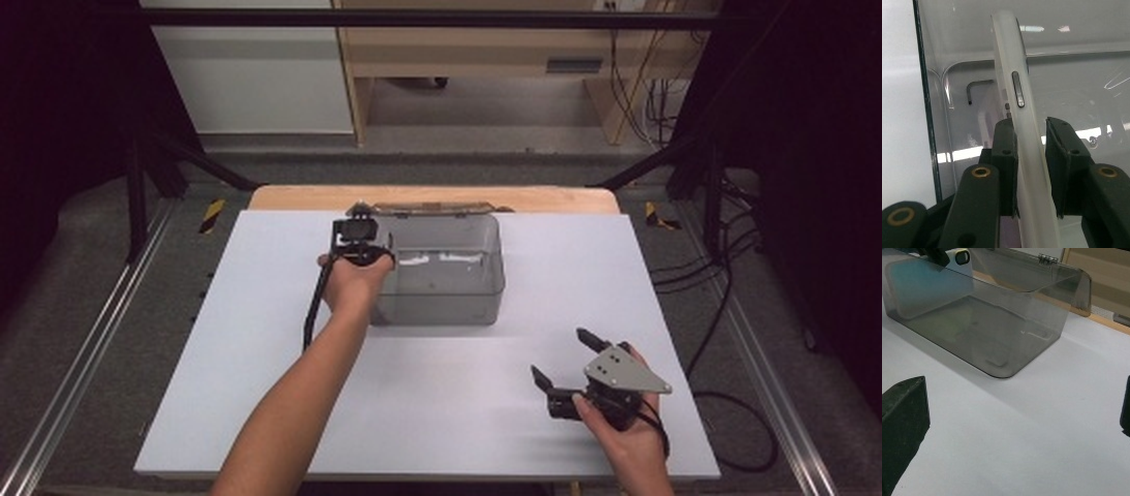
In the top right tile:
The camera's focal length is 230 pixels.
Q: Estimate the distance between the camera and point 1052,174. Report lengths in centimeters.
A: 8.9 centimeters.
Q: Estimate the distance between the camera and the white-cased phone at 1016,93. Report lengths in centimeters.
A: 10.4 centimeters.
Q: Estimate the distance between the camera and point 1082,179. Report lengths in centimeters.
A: 7.6 centimeters.
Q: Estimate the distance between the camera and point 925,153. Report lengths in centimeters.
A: 15.9 centimeters.
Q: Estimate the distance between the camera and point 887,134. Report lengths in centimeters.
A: 15.8 centimeters.
